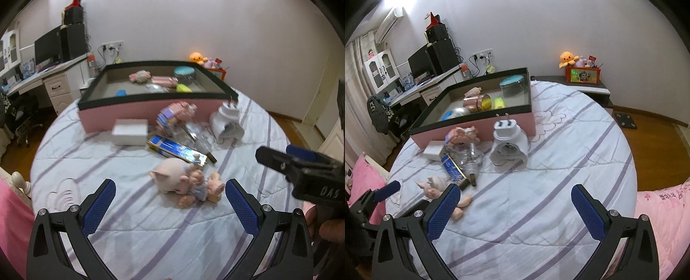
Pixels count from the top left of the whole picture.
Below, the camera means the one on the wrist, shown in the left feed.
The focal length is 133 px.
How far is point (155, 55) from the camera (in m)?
1.160
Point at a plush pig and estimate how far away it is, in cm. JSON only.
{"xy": [172, 179], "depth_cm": 12.3}
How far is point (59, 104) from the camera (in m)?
0.887
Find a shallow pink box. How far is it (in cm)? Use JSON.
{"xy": [138, 112], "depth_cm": 19.6}
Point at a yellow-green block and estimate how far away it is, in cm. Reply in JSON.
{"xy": [183, 88], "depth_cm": 28.5}
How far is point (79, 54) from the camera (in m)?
0.857
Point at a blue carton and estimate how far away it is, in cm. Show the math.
Location: (177, 150)
Opposite edges: (148, 140), (205, 163)
Size in pixels = √((205 - 148)² + (163 - 140)²) = 61 px
Physical size ≈ 8.1 cm
Distance = focal length · physical size / size in pixels = 133 · 8.1 / 61 = 17.7 cm
